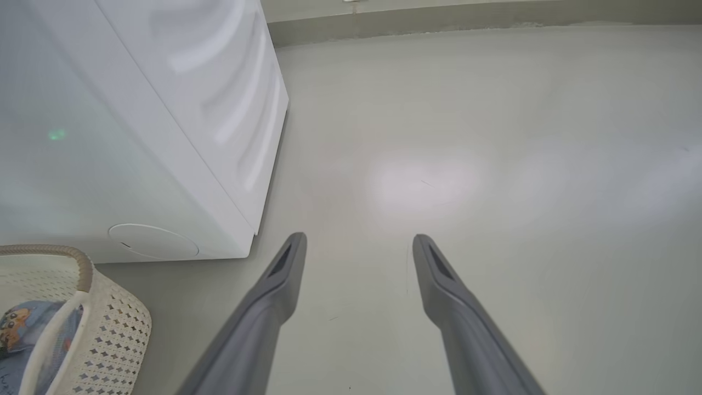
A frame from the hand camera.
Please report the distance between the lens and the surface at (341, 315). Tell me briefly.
Seen from the camera, the surface at (341, 315) lies at a depth of 336 millimeters.
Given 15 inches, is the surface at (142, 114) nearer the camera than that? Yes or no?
Yes
